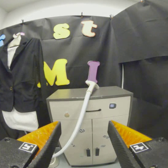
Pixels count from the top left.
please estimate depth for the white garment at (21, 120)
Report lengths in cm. 55.7
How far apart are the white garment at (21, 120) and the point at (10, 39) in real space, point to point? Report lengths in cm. 75.7
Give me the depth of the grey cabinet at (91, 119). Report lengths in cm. 55.2
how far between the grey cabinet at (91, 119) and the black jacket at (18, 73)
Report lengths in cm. 59.7
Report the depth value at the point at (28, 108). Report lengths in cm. 55.3
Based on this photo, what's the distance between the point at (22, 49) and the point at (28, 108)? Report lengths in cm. 49.6
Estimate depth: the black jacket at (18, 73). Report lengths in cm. 56.8
